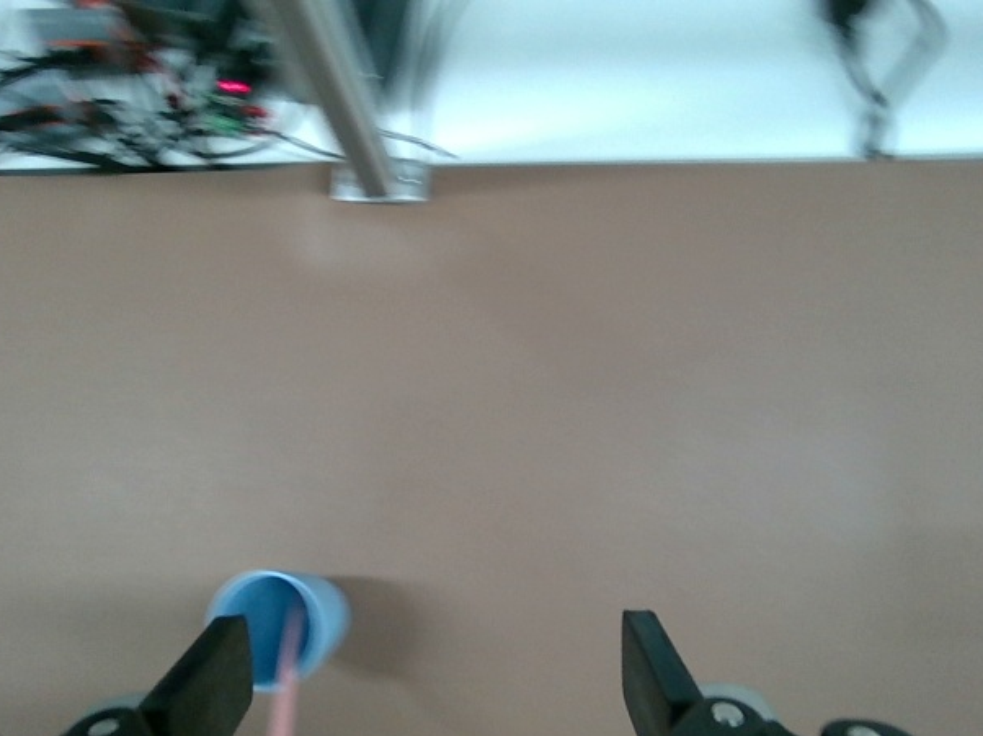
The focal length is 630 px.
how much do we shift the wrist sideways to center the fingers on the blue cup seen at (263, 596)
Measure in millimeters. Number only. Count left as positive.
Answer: +151
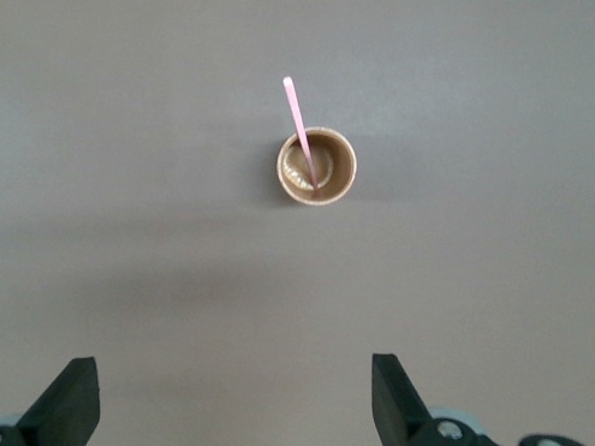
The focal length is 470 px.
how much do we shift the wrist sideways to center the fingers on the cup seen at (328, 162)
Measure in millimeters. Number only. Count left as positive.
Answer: -94
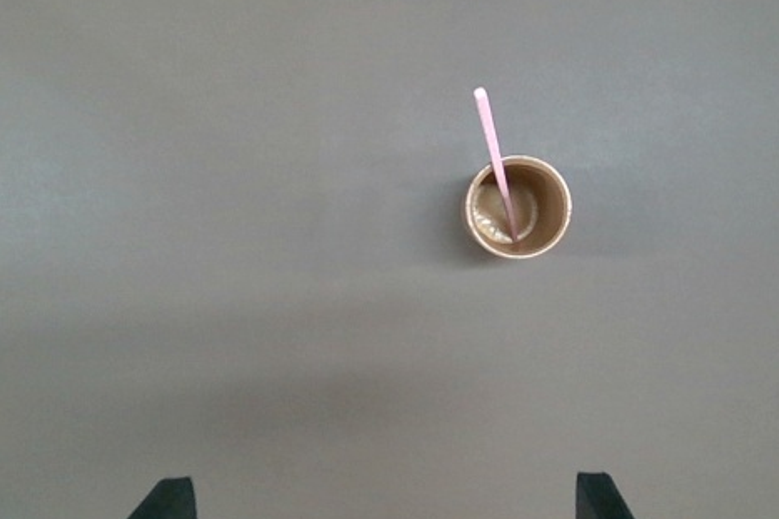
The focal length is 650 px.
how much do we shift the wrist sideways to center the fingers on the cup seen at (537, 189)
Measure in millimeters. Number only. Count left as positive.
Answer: -112
